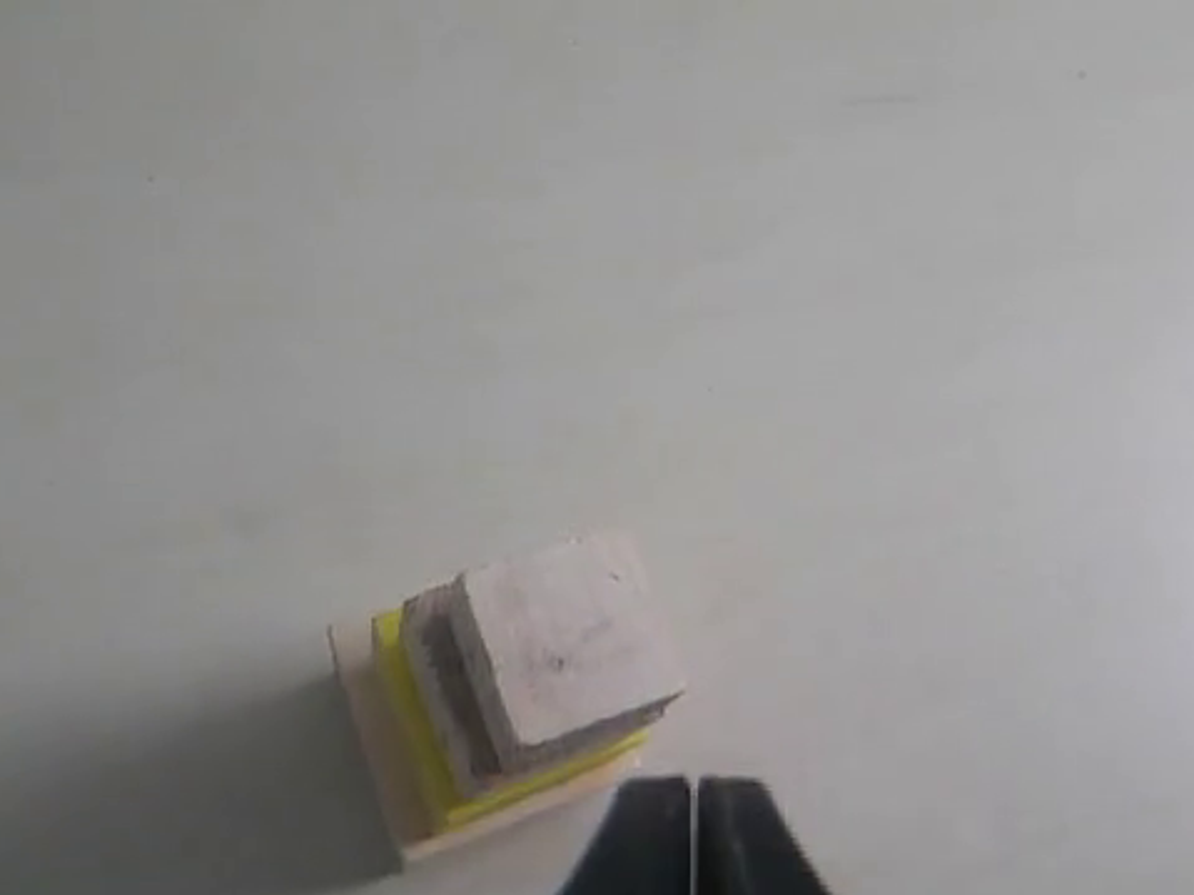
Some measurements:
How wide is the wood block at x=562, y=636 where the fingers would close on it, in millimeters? 43
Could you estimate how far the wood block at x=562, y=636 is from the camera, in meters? 0.261
